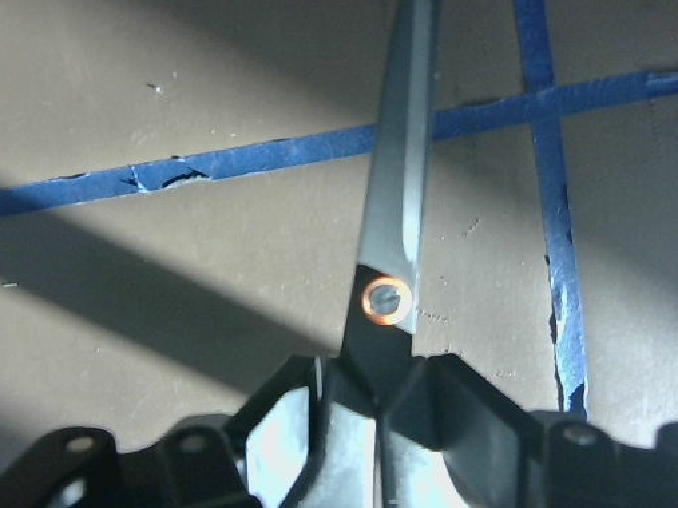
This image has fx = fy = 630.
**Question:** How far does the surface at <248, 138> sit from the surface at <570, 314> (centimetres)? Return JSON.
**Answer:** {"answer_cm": 13.6}

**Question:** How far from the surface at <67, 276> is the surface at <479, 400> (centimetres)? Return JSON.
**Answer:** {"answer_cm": 17.1}

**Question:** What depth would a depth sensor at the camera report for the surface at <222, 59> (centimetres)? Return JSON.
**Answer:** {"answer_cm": 21.2}

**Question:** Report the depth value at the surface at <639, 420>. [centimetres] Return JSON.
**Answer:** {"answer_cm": 24.8}

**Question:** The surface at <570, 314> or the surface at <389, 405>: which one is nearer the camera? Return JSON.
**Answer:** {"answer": "surface at <389, 405>"}

